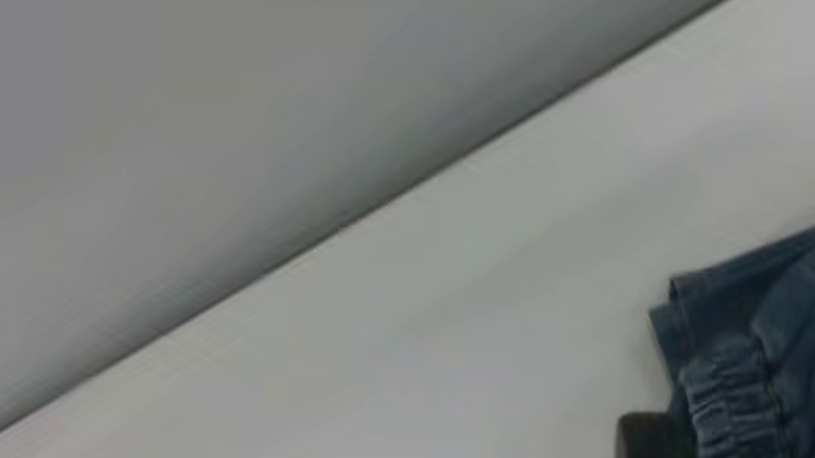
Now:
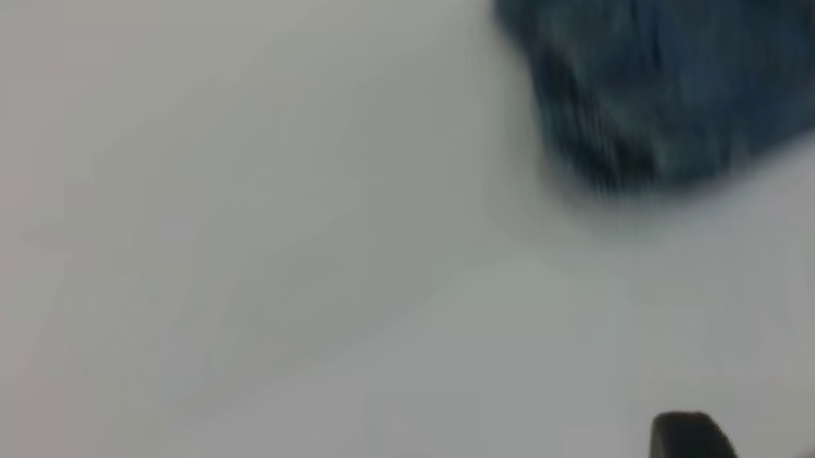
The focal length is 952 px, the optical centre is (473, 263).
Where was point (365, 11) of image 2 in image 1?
out of view
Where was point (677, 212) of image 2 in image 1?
out of view
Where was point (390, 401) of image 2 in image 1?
out of view
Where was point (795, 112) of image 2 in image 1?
out of view
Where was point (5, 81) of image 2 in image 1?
out of view
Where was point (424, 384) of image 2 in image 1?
out of view
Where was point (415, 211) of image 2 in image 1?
out of view
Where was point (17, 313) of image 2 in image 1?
out of view
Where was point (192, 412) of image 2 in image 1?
out of view
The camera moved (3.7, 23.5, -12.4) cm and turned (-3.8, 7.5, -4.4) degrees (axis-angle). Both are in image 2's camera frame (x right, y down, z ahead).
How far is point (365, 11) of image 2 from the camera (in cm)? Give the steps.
In image 1: out of view, so can't triangulate
Estimated depth ≈ 62.4 cm
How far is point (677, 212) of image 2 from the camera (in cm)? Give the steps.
In image 1: out of view, so can't triangulate
Estimated depth ≈ 54.4 cm
